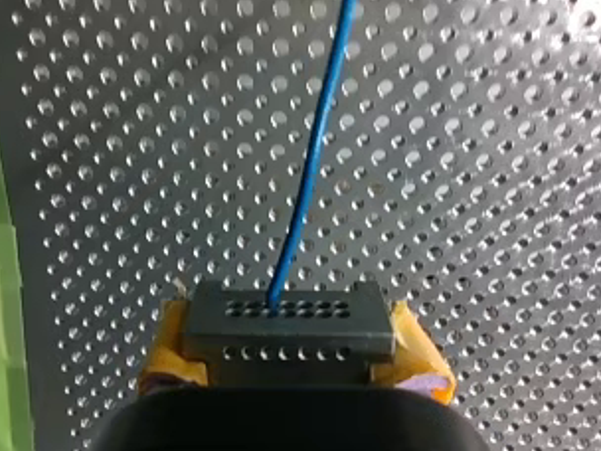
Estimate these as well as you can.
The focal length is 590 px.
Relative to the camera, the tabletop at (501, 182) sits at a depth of 357 mm.
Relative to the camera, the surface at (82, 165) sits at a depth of 366 mm.
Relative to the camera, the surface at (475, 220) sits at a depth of 369 mm.
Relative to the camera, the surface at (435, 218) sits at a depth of 368 mm.
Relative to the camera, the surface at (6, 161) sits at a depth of 368 mm.
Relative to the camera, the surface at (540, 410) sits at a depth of 415 mm.
